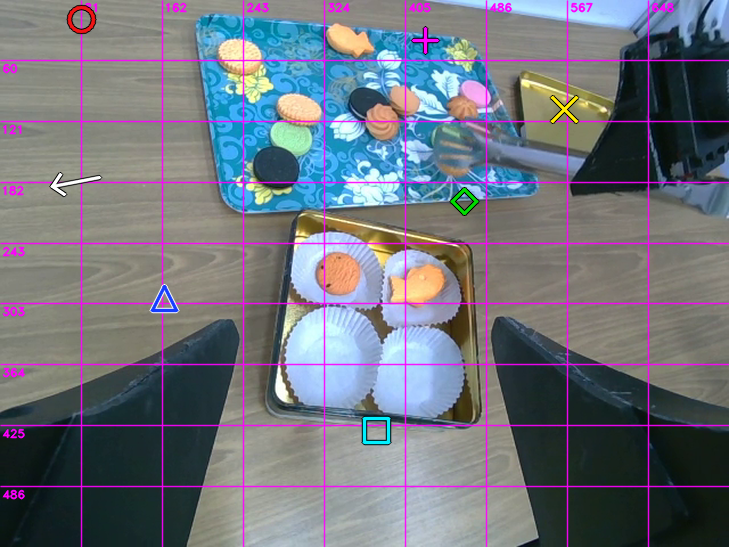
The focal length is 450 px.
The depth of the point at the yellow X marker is 0.65 metres.
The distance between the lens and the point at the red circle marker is 0.46 metres.
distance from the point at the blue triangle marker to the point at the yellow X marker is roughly 0.60 metres
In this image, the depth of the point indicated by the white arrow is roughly 0.38 metres.
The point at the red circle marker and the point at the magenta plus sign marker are 0.41 metres apart.
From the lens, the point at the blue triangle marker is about 0.37 metres away.
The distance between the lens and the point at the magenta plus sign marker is 0.60 metres.
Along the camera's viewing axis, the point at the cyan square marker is 0.38 metres out.
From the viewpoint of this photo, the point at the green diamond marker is 0.52 metres away.
